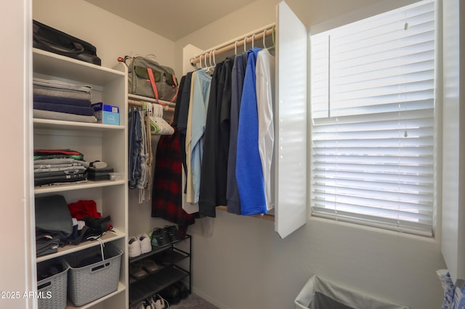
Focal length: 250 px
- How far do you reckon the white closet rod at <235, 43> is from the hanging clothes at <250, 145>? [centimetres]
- 59 cm.
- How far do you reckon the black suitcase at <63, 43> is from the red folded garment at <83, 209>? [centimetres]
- 89 cm.
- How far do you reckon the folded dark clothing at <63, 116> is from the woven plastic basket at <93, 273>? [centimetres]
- 79 cm.
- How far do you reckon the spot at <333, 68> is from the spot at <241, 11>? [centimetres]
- 72 cm.
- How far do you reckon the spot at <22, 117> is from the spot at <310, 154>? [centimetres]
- 114 cm.
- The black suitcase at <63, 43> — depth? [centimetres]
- 128 cm.
